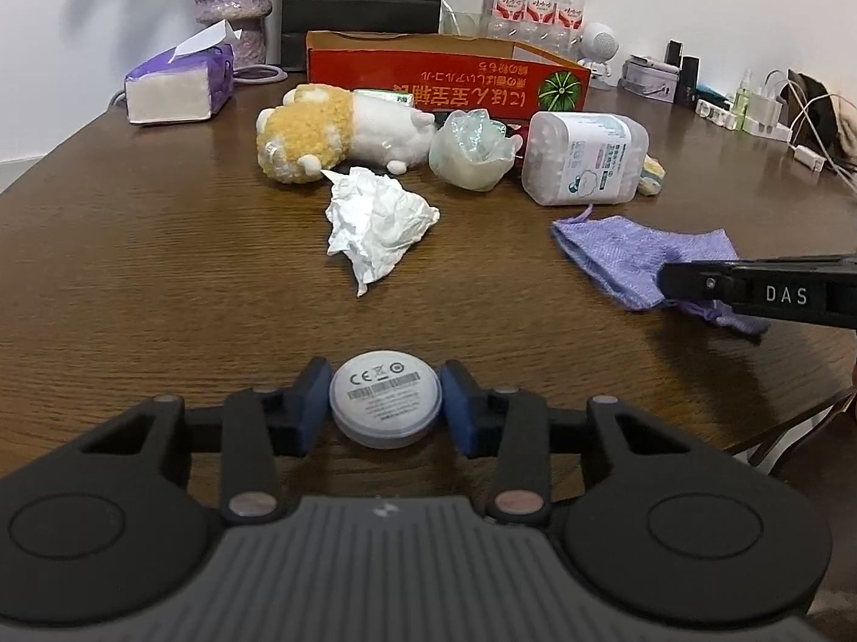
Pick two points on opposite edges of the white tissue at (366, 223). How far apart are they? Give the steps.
Physical size ≈ 5.0 cm
Edges: (332, 192), (402, 256)
Size in pixels = √((402 − 332)² + (256 − 192)²) = 95 px
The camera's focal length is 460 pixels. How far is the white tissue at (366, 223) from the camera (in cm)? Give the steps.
Depth = focal length × physical size ÷ size in pixels = 460 × 5.0 ÷ 95 = 24.2 cm
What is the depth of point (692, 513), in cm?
4.8
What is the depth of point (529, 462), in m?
0.072
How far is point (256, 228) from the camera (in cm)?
27.1
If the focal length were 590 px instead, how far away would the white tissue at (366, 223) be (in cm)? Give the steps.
Depth = focal length × physical size ÷ size in pixels = 590 × 5.0 ÷ 95 = 31.1 cm
